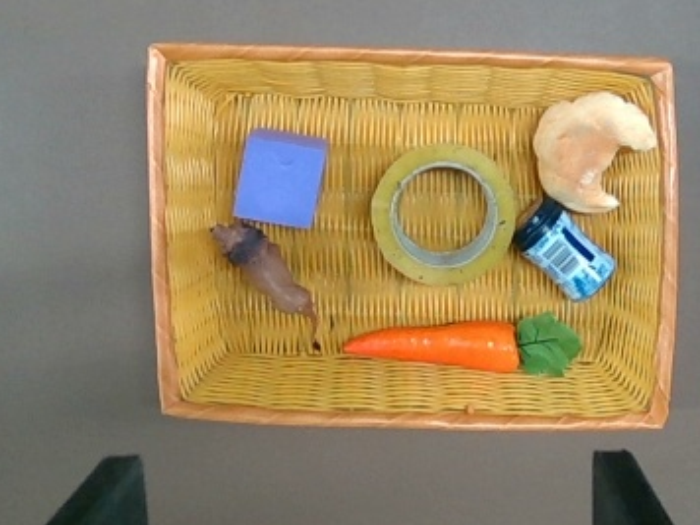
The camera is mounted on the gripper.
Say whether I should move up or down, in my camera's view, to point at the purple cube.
Up.
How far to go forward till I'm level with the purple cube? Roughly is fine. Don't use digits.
Four hundred ten millimetres.
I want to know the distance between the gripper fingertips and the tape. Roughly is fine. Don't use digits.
Four hundred forty-six millimetres.
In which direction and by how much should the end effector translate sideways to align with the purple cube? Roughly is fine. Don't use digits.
Left by eighty-seven millimetres.
